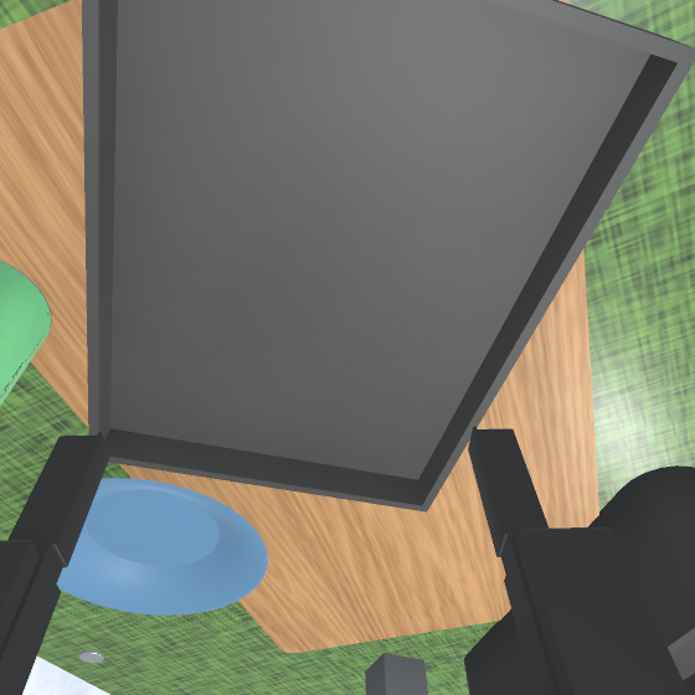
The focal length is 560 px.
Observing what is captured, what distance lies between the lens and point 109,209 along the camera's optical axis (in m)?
0.217

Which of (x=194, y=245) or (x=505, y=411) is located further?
(x=505, y=411)

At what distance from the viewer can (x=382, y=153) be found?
8.30 inches

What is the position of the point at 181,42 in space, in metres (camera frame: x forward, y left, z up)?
(0.187, 0.055, 0.101)

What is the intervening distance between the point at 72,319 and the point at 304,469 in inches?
5.58

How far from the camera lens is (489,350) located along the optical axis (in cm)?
27.0

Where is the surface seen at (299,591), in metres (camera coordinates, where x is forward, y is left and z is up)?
(0.413, 0.035, -0.179)

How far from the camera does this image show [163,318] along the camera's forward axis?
0.840 ft

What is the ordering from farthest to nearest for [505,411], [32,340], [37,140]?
[505,411] > [32,340] > [37,140]

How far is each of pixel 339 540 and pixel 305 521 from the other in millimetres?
30

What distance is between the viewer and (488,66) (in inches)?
7.59

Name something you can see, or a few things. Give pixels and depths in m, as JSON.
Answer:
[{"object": "plate", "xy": [163, 551], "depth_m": 0.371}, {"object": "bin", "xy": [655, 561], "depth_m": 0.307}, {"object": "block", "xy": [396, 677], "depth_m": 0.468}, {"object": "tray", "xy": [339, 222], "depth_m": 0.228}, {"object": "coin", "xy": [91, 657], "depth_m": 0.473}]

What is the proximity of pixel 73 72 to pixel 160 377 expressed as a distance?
13.8 cm

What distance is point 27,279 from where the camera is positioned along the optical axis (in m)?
0.240

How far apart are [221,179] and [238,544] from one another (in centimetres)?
23.4

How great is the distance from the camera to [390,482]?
1.060 ft

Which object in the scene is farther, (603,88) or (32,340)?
(32,340)

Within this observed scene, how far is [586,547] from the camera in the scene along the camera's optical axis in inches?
4.55
